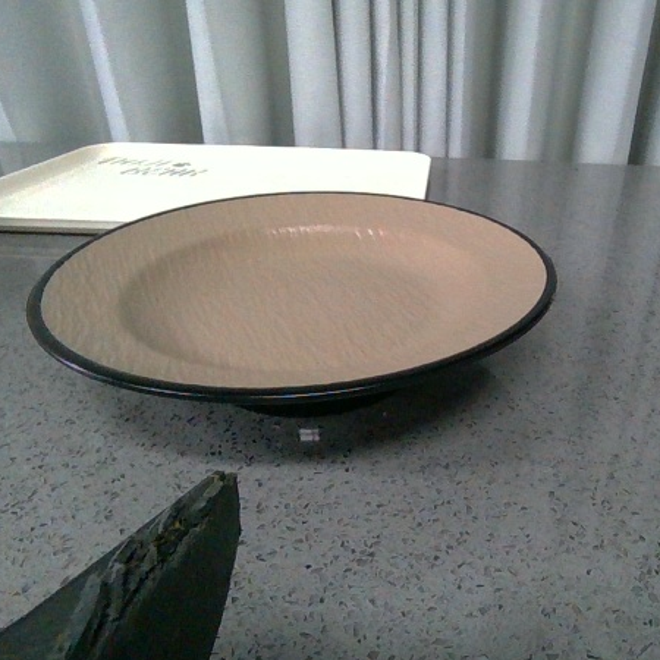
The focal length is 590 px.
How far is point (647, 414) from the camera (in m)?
0.252
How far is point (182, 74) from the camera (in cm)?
68.8
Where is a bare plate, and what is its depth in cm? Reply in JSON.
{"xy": [291, 297], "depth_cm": 29.9}
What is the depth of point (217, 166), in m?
0.625
